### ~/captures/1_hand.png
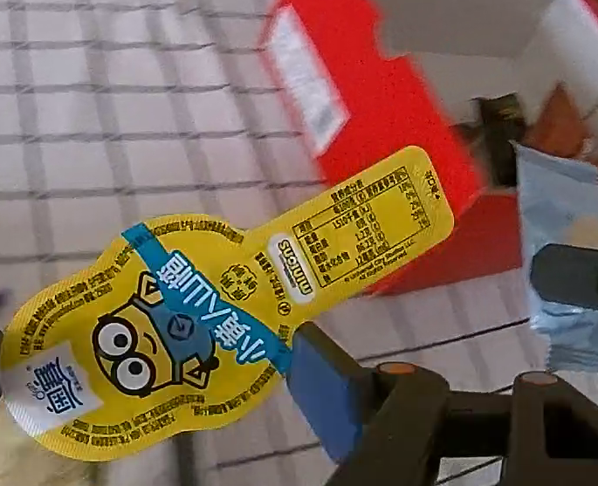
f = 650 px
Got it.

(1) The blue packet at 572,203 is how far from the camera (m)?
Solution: 0.229
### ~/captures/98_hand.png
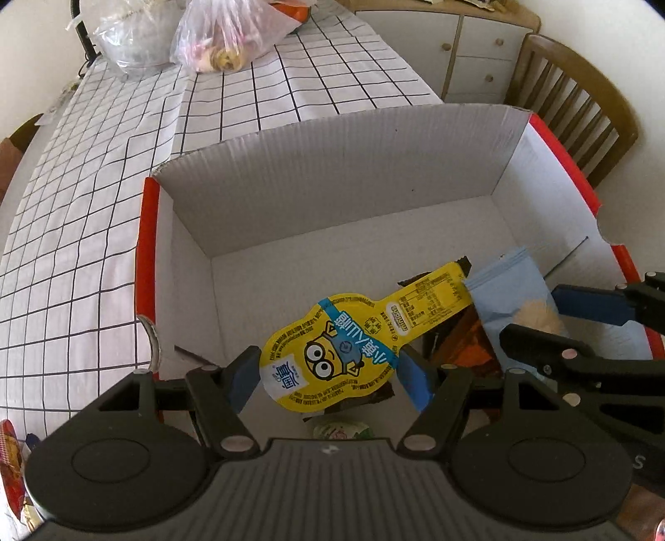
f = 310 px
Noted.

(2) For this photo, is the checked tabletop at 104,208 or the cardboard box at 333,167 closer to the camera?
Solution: cardboard box
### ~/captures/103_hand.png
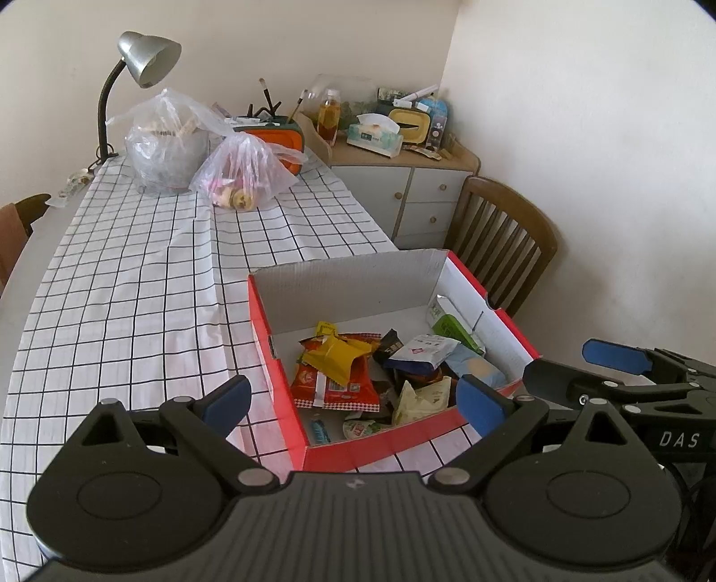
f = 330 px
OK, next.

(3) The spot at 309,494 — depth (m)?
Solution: 0.054
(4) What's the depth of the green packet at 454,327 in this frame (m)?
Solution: 0.436
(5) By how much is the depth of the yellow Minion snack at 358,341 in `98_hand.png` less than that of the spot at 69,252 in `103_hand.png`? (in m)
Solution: 0.314
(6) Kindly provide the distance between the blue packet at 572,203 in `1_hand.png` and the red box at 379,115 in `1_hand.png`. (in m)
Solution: 0.142
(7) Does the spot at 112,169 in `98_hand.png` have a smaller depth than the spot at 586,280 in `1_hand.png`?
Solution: No
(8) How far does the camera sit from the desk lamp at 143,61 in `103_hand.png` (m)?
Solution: 0.489
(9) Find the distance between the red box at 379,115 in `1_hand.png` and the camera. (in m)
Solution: 0.346
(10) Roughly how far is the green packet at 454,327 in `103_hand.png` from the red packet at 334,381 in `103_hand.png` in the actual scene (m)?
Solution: 0.188
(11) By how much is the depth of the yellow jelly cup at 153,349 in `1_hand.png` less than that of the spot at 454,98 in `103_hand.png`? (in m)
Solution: 0.986
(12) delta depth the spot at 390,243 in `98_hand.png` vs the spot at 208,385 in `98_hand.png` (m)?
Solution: 0.166
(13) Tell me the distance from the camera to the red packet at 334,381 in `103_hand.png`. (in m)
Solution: 0.342
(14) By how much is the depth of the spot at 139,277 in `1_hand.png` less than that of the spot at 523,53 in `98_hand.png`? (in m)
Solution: 0.448
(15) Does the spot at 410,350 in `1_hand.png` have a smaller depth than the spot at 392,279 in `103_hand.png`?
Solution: Yes
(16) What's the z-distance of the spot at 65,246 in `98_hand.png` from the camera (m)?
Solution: 0.269
